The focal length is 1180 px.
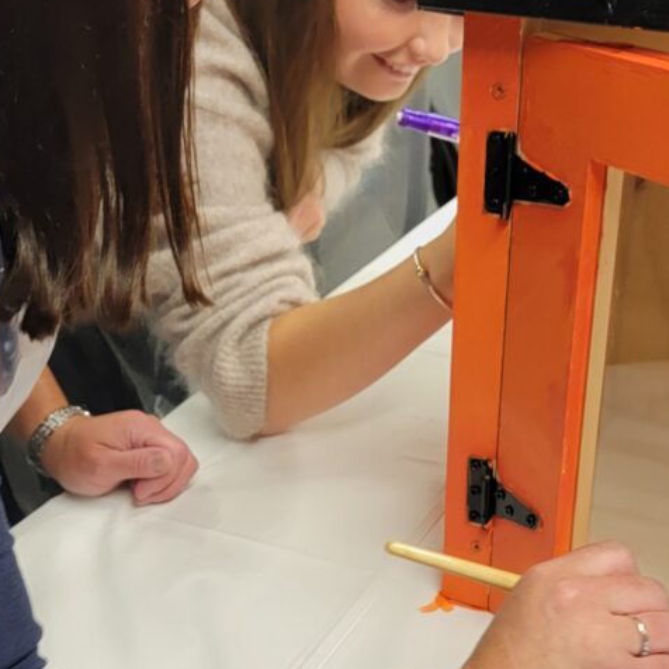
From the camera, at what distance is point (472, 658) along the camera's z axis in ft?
1.99

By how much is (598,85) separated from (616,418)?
22 cm

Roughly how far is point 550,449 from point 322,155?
68cm

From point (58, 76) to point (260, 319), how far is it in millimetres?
528

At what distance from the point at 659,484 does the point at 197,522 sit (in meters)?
0.36

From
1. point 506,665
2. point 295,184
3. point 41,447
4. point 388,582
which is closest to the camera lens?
point 506,665

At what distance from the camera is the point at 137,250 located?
65cm

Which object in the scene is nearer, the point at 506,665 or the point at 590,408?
the point at 506,665

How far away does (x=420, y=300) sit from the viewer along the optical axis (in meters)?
1.00

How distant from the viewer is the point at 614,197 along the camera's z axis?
26.7 inches

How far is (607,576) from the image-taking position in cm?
62

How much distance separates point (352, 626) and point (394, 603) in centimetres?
4

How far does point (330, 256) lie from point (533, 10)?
982 mm

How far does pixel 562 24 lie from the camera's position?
0.67 meters

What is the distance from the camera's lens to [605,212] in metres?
0.68

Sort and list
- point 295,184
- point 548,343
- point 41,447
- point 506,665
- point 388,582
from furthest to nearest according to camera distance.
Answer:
point 295,184 → point 41,447 → point 388,582 → point 548,343 → point 506,665

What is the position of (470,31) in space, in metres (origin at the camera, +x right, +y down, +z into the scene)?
(0.08, -0.18, 0.69)

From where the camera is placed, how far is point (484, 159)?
0.71 meters

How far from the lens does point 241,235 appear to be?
41.9 inches

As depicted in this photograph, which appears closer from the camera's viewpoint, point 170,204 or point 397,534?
point 170,204

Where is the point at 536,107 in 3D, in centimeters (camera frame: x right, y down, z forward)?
(12, -13, 68)

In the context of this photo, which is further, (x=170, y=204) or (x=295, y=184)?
(x=295, y=184)

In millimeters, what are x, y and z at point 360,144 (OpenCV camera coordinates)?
(31, -224, 1406)
